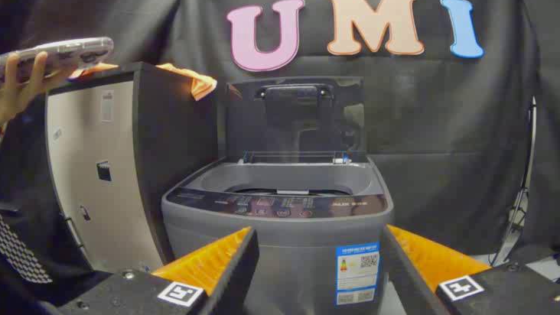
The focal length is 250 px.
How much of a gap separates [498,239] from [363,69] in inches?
40.42

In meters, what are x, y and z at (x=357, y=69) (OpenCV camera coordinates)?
(0.229, -0.304, 0.684)

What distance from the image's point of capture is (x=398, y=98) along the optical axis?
689mm

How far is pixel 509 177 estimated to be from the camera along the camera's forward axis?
665 mm

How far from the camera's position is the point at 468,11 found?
0.56m

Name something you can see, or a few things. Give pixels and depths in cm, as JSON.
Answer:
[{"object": "raised washing machine lid", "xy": [294, 115], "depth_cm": 66.3}, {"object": "cabinet", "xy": [121, 165], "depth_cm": 39.7}]

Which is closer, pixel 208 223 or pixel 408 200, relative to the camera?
pixel 208 223

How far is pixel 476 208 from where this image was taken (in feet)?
2.37

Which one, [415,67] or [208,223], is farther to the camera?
[415,67]

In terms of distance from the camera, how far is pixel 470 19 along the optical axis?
1.860ft

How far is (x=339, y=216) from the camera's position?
31.5 centimetres

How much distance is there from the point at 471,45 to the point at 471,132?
0.36 m

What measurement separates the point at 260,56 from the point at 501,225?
1.23m

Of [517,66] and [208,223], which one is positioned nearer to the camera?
[208,223]

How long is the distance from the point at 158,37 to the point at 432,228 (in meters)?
1.31

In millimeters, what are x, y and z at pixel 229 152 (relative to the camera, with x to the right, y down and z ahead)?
(-149, -14, 723)

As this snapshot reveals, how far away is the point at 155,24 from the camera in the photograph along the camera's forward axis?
0.73 meters

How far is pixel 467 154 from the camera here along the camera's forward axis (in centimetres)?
68.9
